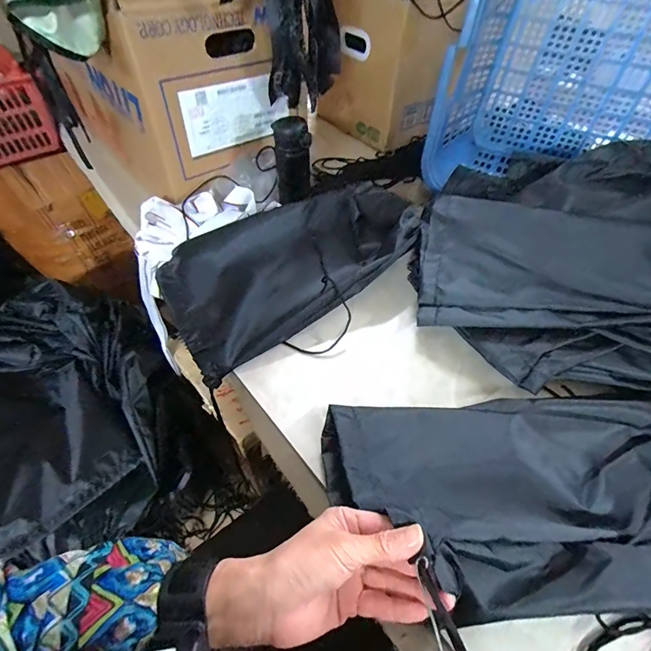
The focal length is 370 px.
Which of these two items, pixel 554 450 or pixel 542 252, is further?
pixel 542 252

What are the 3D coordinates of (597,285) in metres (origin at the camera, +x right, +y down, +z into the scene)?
(0.370, -0.054, 0.498)

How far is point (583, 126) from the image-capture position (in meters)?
0.80

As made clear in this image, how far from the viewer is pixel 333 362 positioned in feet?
1.62

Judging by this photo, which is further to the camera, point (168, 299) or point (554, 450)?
point (168, 299)

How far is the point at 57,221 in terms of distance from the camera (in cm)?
103.4

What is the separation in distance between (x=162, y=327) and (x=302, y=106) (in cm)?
50.0

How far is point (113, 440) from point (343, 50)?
962 mm

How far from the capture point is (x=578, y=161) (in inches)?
22.35

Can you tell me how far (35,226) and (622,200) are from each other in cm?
134.2

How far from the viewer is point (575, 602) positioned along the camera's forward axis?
0.922 ft

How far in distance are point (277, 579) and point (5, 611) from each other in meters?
0.19

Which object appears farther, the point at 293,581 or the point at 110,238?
the point at 110,238

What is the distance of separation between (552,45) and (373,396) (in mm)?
816

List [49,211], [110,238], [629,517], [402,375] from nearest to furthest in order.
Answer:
[629,517], [402,375], [49,211], [110,238]

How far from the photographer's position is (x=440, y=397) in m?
0.47

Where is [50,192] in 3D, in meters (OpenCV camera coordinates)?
(-0.720, -0.350, 0.962)

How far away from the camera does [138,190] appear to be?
0.74m

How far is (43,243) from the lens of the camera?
1.07 m

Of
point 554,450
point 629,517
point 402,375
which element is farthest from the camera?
point 402,375

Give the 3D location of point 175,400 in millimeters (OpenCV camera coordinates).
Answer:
(-321, 161, 786)

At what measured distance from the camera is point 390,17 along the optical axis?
703 mm

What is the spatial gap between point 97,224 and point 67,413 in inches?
22.05
